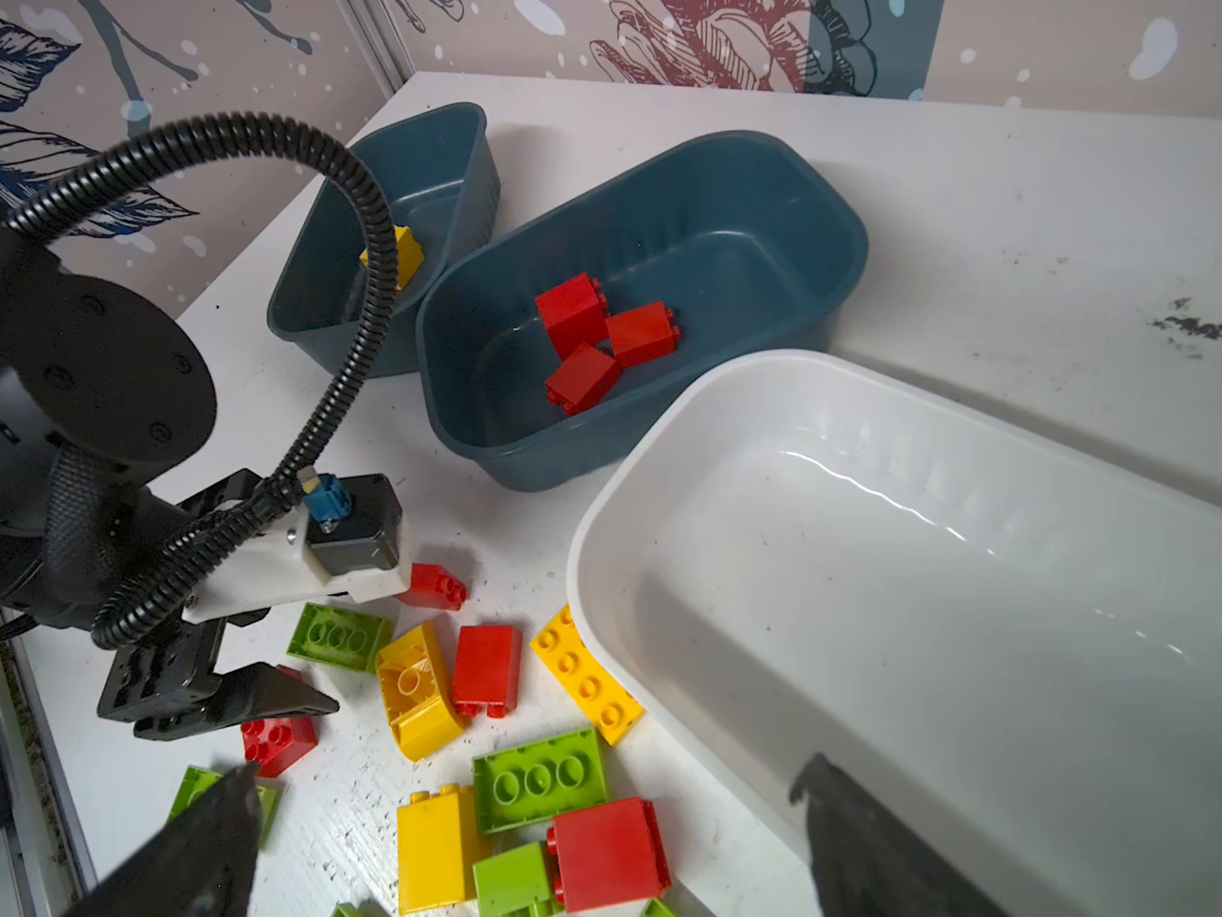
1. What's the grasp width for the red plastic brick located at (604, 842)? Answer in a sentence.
The red plastic brick located at (604, 842) is approximately 42 millimeters in width.
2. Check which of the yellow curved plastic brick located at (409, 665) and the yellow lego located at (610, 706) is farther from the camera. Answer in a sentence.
Comparing the yellow lego located at (610, 706) and the yellow curved plastic brick located at (409, 665), the more distant object is the yellow curved plastic brick.
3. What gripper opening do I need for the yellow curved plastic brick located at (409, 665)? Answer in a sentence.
The yellow curved plastic brick located at (409, 665) is approximately 38 millimeters in width.
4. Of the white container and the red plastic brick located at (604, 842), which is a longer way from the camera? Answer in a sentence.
In terms of distance to the camera, between the white container and the red plastic brick located at (604, 842) the larger belongs to the white container.
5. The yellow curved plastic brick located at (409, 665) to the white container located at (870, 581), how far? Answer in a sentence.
The white container located at (870, 581) lies at a distance from the yellow curved plastic brick located at (409, 665) of about 236 millimeters.
